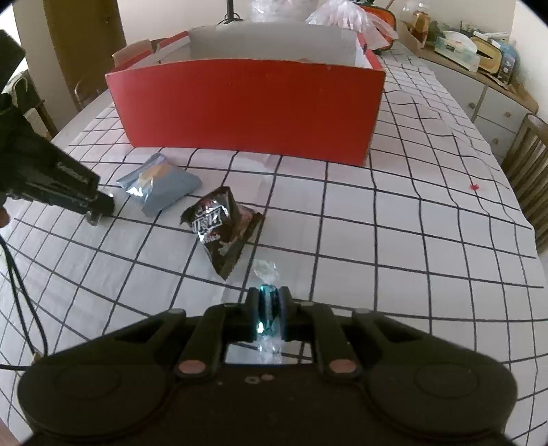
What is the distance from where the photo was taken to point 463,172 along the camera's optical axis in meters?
0.24

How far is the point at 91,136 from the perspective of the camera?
31.0cm

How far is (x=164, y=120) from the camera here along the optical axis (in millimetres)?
234

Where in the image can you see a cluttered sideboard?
(480, 45)

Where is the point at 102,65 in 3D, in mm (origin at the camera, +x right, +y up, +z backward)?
(-554, 559, -568)

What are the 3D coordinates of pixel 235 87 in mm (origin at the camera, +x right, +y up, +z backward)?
(-29, 124, -191)

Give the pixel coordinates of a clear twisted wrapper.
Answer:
(268,305)

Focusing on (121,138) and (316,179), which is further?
(121,138)

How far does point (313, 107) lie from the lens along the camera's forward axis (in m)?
0.20

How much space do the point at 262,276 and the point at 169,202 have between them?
107 millimetres

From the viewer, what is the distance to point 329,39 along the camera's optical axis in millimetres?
287

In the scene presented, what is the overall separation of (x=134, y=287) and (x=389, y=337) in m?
0.18

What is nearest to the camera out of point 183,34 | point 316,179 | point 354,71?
point 354,71

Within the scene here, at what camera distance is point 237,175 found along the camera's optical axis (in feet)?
0.78

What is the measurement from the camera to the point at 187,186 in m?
0.22

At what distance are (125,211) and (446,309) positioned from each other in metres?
0.29

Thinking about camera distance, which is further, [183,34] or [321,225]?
[183,34]

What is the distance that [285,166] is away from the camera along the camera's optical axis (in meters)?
0.24

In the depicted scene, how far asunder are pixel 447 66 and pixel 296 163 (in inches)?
29.87
